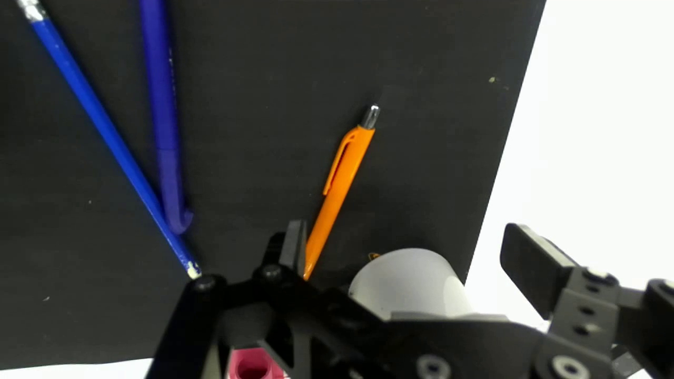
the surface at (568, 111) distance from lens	8.5 in
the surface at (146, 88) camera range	6.8 in
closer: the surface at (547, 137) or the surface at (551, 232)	the surface at (547, 137)
